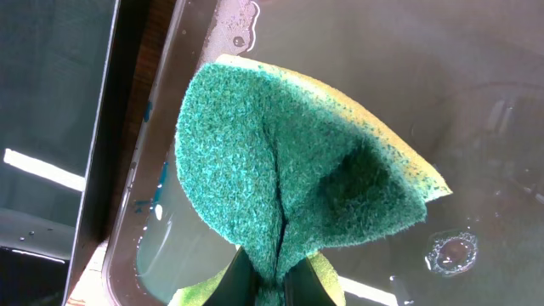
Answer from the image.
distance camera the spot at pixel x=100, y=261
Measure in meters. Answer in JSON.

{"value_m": 0.161}

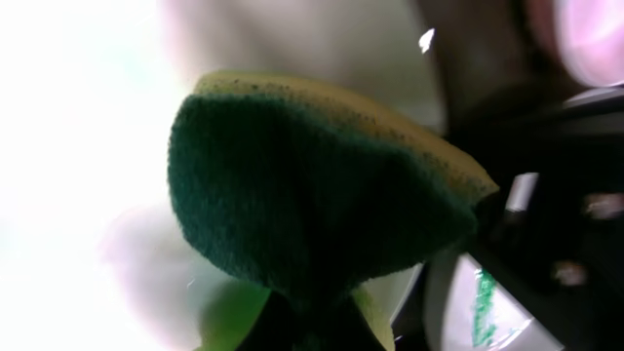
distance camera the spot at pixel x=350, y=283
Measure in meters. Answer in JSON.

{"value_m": 0.082}

